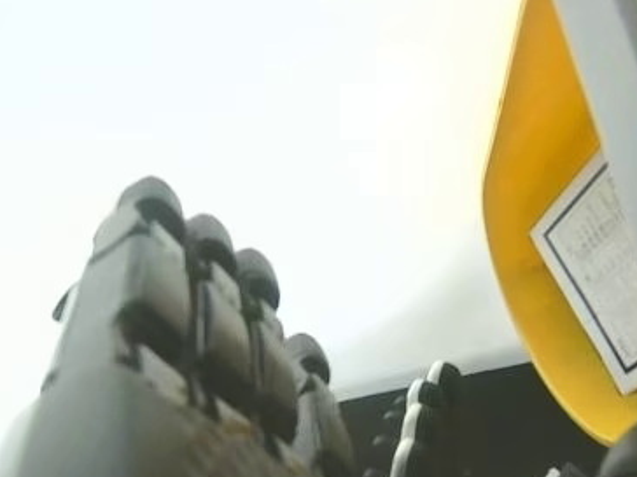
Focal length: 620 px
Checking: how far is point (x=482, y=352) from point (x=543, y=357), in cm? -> Estimated: 14.9 cm.
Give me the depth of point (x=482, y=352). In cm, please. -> 50.8 cm.
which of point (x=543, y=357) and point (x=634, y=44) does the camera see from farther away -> Point (x=543, y=357), I'd say.
